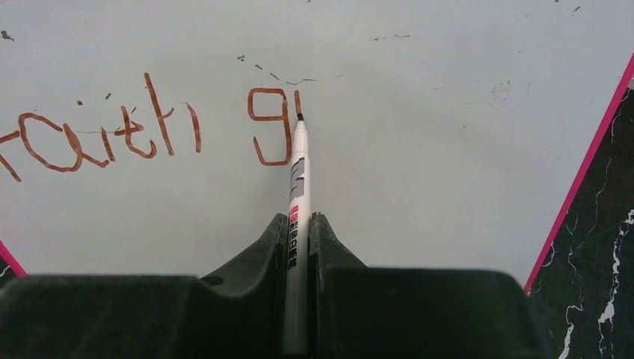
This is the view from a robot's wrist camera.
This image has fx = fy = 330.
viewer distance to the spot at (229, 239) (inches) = 9.3
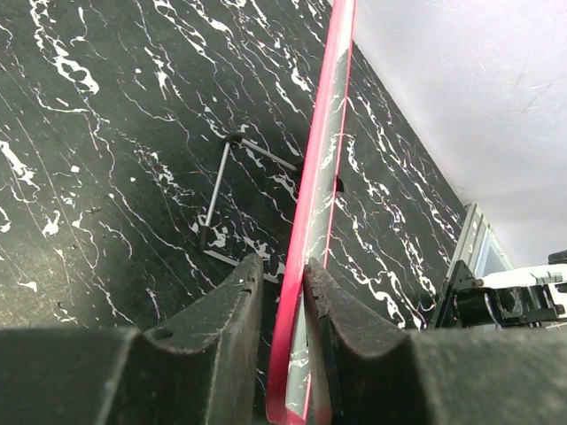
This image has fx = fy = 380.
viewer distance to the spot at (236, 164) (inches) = 17.4
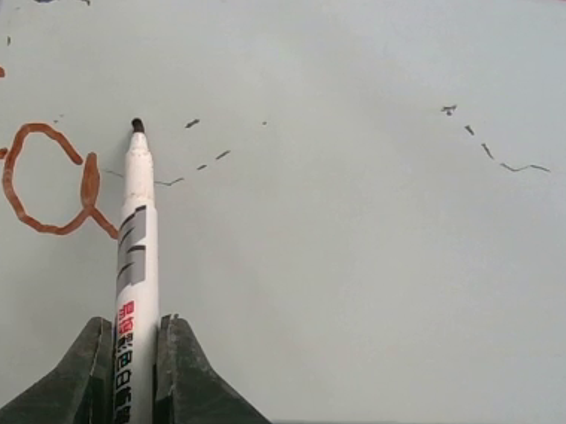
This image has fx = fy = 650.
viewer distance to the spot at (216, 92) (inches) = 7.5
